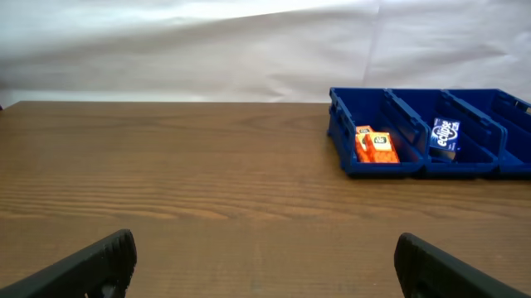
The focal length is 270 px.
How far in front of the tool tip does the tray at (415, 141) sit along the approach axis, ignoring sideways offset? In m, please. 0.27
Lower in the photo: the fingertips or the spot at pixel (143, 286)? the spot at pixel (143, 286)
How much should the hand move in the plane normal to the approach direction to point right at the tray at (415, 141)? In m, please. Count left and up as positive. (-0.19, -0.08)
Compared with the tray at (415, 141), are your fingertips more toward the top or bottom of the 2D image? bottom
